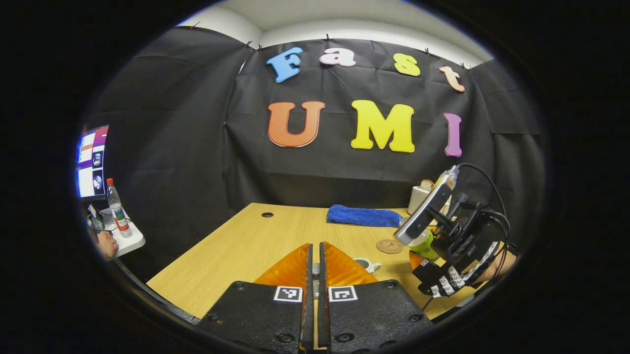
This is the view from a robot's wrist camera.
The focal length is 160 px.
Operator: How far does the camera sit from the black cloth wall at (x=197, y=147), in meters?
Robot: 0.624
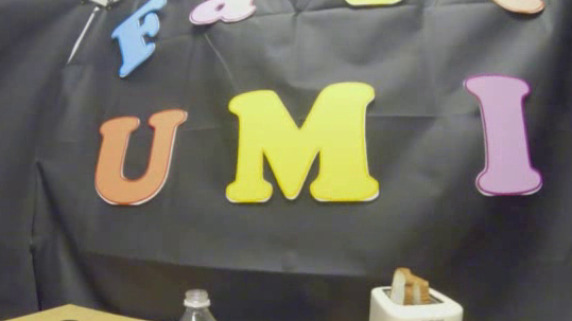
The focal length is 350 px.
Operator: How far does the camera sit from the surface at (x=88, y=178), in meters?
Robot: 0.990
